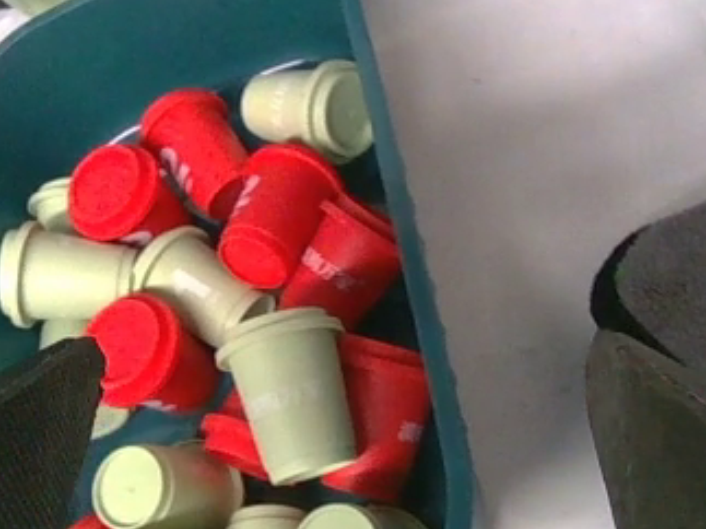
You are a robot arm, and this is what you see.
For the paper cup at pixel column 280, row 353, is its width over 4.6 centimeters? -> nope
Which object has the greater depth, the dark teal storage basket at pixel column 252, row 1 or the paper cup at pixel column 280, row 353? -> The more distant is the dark teal storage basket.
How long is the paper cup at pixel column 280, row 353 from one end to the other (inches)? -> Around 1.7 inches, longest side.
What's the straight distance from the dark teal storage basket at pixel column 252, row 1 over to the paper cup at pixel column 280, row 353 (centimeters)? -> Estimated: 14.5 centimeters.
